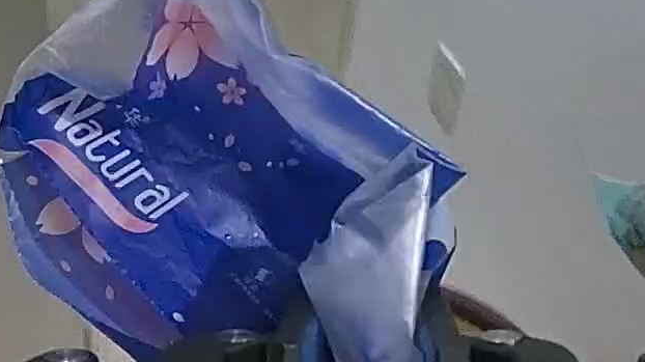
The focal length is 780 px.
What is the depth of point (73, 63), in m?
0.166
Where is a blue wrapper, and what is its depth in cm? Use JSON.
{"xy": [185, 174], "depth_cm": 15.7}
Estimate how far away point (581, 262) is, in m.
0.811
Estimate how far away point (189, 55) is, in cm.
16.0
